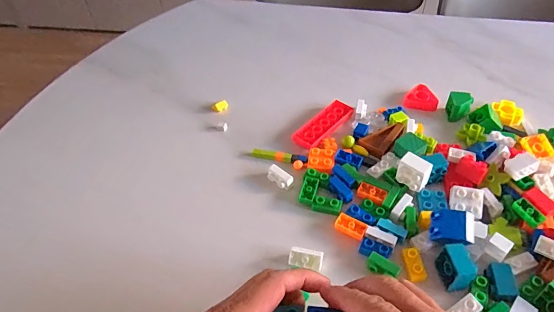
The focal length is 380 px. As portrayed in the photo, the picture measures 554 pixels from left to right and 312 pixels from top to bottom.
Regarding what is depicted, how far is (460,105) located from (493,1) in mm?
665

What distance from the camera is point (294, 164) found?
1.525 feet

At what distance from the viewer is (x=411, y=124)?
492 millimetres

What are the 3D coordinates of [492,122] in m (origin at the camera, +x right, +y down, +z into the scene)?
(0.292, -0.046, 0.479)

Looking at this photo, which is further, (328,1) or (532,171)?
(328,1)

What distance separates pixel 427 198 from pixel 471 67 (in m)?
0.315

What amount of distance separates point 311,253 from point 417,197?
5.42 inches

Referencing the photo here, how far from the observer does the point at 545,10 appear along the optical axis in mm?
920

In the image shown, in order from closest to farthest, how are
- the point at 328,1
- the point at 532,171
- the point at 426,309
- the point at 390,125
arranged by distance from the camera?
the point at 426,309, the point at 532,171, the point at 390,125, the point at 328,1

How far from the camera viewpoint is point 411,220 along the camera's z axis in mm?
392

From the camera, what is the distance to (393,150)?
0.460 metres

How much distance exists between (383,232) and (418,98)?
24.2cm

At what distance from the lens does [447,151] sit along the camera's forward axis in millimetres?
451

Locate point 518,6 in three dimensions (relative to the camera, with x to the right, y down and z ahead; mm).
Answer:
(652, -406, 939)

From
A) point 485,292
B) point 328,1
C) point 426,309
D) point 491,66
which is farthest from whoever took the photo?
point 328,1

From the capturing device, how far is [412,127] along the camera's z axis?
488 mm

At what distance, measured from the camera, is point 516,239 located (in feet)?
1.202

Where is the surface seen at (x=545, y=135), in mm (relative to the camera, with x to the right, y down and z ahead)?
(343, -26, 443)

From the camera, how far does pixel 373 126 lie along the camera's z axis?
0.508 meters

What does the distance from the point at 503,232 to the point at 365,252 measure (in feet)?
0.494

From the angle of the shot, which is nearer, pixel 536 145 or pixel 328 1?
pixel 536 145

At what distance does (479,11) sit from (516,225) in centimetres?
79.3

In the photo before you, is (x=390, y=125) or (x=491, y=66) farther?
(x=491, y=66)
